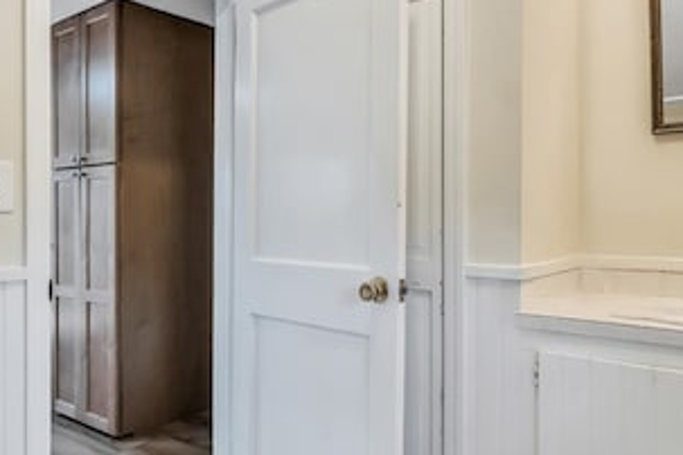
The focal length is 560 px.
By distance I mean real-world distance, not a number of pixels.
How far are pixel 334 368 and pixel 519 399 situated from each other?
1.65 ft

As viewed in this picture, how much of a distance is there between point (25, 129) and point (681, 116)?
1.89 m

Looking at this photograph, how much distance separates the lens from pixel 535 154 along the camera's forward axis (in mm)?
1599

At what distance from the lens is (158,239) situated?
286cm

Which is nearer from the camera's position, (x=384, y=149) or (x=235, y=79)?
(x=384, y=149)

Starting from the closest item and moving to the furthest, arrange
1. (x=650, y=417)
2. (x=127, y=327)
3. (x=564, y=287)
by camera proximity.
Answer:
1. (x=650, y=417)
2. (x=564, y=287)
3. (x=127, y=327)

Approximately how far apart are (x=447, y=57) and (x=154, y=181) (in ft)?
5.86

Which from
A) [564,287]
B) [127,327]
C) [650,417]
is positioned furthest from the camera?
[127,327]

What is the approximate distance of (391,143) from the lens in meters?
1.47

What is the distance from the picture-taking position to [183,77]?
9.82 feet

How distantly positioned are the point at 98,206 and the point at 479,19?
80.5 inches

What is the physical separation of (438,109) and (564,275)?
70 cm

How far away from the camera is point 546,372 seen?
1.48 meters

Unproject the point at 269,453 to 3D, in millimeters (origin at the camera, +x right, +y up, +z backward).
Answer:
(-246, -737, -1827)

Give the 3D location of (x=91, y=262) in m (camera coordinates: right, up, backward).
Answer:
(-1.29, -0.18, -2.76)

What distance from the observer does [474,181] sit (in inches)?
61.8

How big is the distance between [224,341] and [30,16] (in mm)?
1219

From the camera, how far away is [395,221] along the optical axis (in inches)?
57.7

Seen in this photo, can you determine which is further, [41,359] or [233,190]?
[233,190]

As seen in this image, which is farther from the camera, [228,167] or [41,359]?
[228,167]

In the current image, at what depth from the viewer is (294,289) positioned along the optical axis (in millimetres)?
1725

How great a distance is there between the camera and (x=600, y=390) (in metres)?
1.41

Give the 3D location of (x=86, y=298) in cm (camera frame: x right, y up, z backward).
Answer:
(-132, -36, -277)
